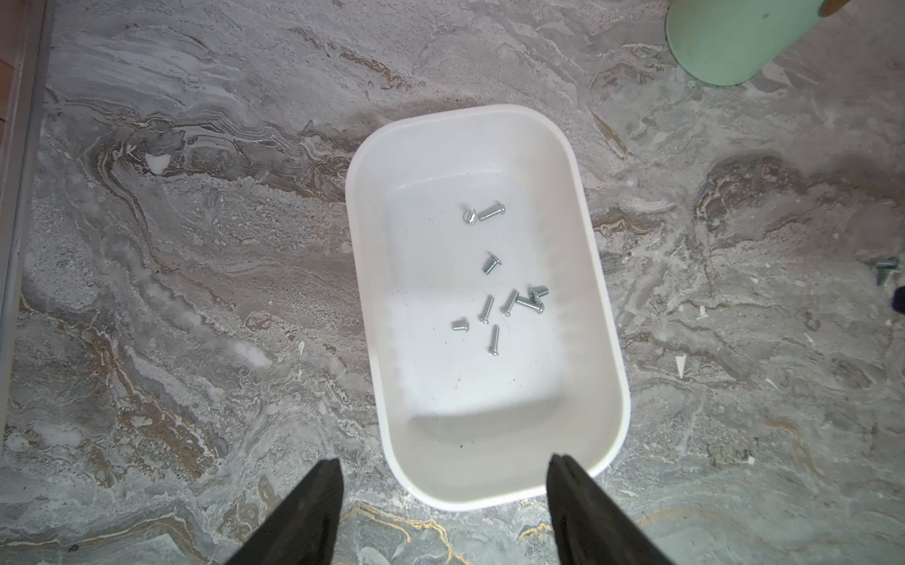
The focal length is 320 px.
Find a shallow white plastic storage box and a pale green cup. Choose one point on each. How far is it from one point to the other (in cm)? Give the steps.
Shallow white plastic storage box: at (479, 415), depth ≈ 25.7 cm
Pale green cup: at (724, 36), depth ≈ 26.6 cm
Gap in the image plane ≈ 36.0 cm
Depth gap = 26.6 − 25.7 = 0.9 cm
Straight-line distance = √(gap in the image plane² + depth gap²) = √(36.0² + 0.9²) = 36.0 cm
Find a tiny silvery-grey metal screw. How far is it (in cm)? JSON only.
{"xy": [497, 208], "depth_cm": 27.6}
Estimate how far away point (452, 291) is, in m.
0.267
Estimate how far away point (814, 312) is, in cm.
28.3
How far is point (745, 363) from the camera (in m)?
0.275
